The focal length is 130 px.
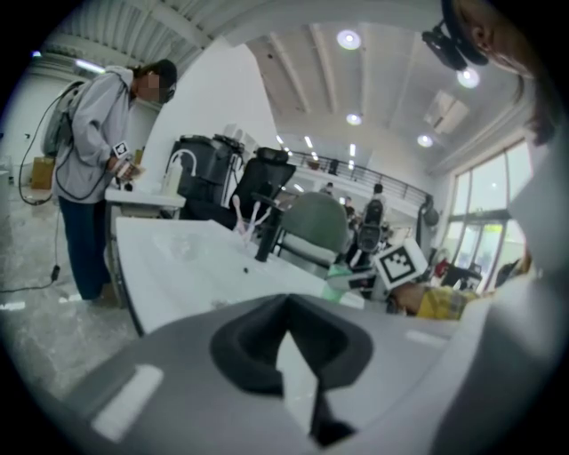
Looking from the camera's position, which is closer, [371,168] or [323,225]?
[323,225]

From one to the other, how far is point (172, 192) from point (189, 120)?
125.5cm

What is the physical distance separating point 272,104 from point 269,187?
775.3 centimetres

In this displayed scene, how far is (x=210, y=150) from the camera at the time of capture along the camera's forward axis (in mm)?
1020

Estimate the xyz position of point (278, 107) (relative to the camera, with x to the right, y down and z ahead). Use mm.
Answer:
(-379, -6479, 5840)

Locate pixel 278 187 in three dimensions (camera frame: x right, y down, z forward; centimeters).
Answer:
(-5.9, -33.0, 109.2)

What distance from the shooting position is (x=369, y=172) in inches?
212.04

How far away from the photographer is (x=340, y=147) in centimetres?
561.2

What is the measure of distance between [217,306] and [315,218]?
1.994 feet

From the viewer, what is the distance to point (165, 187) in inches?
26.86

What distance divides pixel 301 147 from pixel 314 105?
2.362m

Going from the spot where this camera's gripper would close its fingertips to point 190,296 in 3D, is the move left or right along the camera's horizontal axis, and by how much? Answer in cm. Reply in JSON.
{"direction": "left", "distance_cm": 17.2}

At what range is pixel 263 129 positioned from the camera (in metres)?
2.987

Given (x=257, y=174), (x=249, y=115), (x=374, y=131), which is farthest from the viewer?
(x=374, y=131)

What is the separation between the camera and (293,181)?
643.0cm

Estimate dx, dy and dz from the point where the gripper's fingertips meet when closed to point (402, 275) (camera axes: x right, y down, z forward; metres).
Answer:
(0.193, 0.029, 0.072)

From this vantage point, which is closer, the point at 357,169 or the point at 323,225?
the point at 323,225

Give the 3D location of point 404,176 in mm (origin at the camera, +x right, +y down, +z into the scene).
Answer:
(5491, -2376, 4816)

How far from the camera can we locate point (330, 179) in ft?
18.889

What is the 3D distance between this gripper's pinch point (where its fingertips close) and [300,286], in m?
0.266

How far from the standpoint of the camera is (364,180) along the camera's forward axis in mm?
5481

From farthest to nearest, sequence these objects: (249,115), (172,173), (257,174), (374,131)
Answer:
(374,131)
(249,115)
(257,174)
(172,173)

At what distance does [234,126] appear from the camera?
7.066 feet

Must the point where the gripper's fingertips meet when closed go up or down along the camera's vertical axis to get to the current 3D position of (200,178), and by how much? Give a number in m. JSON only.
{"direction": "up", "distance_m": 0.453}

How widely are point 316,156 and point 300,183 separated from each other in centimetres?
153.6

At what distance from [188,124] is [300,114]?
6727mm

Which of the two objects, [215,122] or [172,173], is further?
[215,122]
